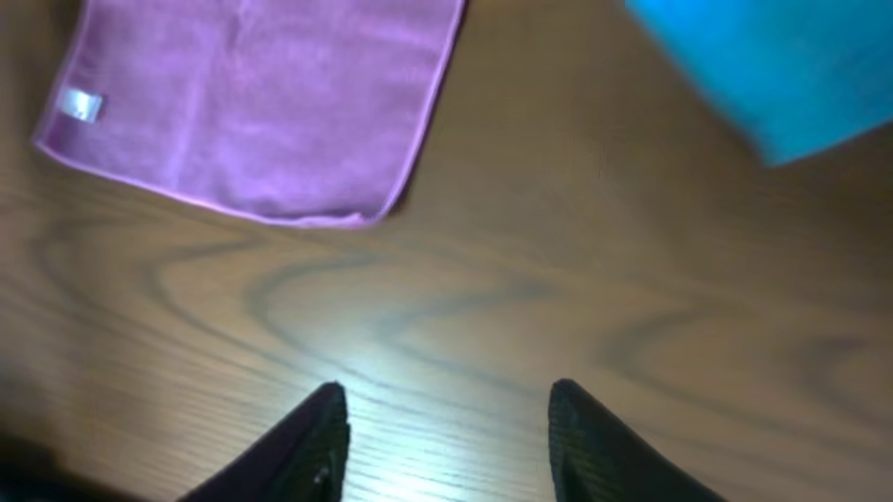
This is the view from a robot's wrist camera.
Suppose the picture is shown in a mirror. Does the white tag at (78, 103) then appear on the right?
yes
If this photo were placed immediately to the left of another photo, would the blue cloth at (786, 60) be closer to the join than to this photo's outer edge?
yes
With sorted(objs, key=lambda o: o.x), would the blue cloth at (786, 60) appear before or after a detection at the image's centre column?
after
